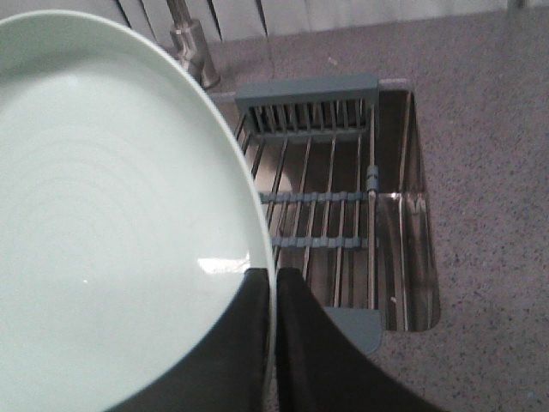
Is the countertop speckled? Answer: Yes
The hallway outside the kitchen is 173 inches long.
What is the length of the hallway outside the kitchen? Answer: 173 inches
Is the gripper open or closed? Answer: Closed on the plate's edge
Tell me the distance from the viewpoint to the rack at [326, 206]. (in inches) Number only. Answer: 17.4
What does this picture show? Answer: A dark gripper holds a pale, round dish by its rim in front of a sink with a grey rack over it, set in a speckled countertop.
